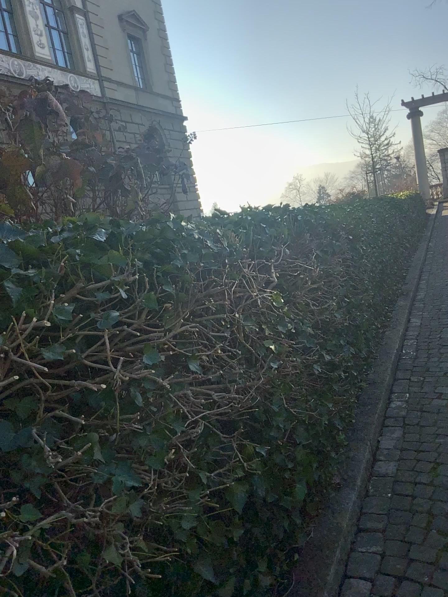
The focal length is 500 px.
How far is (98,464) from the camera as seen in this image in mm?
1171

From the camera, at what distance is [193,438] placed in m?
1.54

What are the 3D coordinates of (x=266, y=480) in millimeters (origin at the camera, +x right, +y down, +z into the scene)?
(151, 659, 1731)

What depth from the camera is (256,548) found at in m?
1.67

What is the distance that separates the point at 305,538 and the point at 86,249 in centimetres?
155

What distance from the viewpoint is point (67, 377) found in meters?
1.28

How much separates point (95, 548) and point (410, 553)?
5.04 ft

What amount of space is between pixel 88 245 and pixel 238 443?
2.74ft

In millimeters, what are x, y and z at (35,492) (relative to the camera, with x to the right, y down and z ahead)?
(-381, 406, 1004)

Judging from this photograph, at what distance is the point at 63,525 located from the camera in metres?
1.04

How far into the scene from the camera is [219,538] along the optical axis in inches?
57.0

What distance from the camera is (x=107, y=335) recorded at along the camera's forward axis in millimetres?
1392

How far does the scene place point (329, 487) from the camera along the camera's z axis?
2389mm

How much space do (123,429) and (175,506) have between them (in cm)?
25

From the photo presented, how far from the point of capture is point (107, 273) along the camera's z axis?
56.3 inches

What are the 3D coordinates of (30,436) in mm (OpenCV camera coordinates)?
(-410, 307, 1053)
